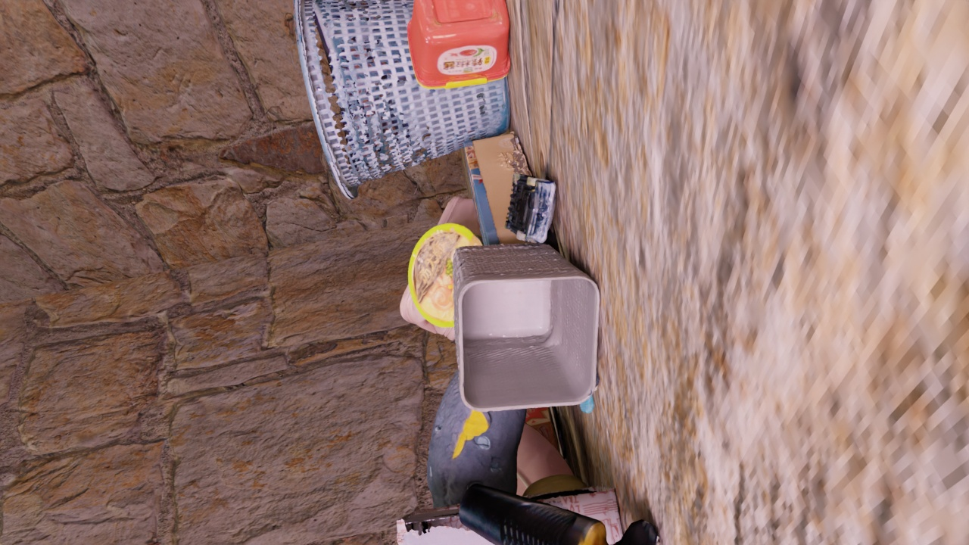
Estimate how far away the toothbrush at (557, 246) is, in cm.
55.3
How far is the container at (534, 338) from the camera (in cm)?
49.5
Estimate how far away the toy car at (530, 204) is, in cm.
54.3
